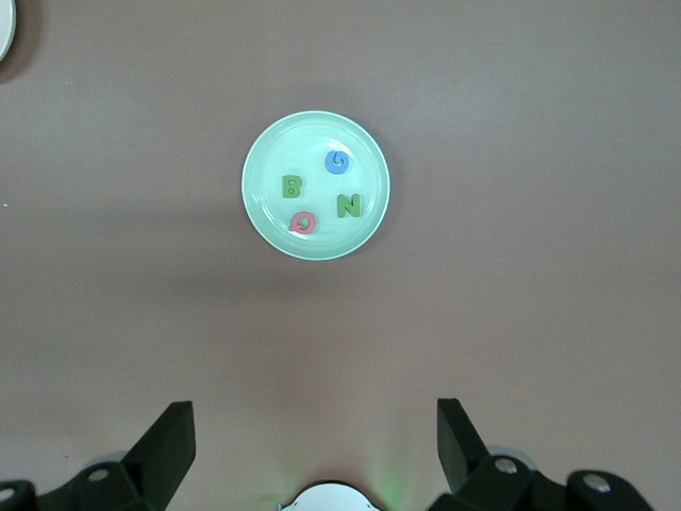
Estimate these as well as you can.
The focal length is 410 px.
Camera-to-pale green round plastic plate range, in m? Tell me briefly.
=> About 0.573 metres from the camera.
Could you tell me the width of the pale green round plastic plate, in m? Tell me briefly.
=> I'd say 0.197 metres.
